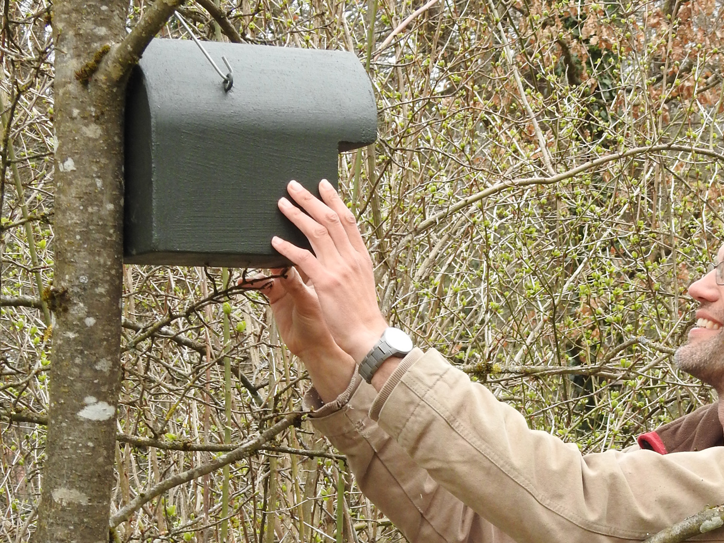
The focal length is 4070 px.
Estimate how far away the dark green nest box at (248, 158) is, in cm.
421.4
